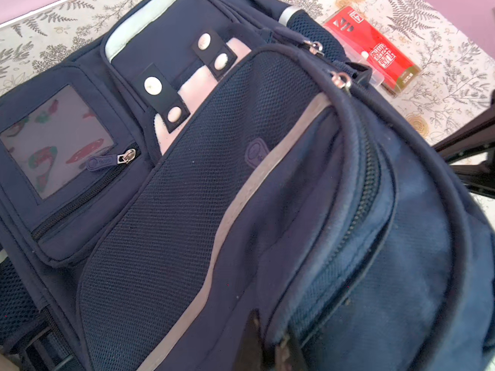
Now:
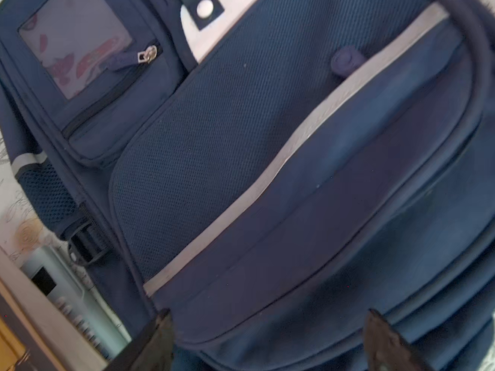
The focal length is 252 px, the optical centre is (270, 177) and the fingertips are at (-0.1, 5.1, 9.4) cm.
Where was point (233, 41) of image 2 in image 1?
[185, 140]
